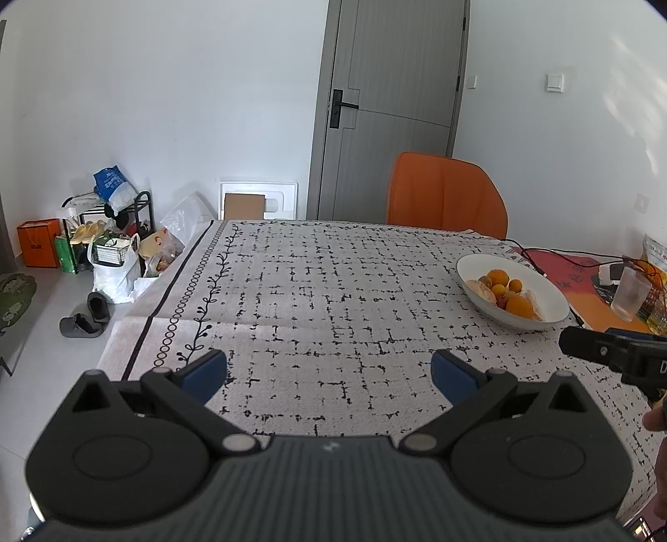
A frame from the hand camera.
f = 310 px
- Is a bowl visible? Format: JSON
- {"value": true}
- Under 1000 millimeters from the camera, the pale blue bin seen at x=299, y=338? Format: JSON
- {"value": null}
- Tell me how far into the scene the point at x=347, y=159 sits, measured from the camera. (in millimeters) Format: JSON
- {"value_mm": 1773}
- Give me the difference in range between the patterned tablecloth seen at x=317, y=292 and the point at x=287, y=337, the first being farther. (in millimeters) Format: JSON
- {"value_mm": 76}
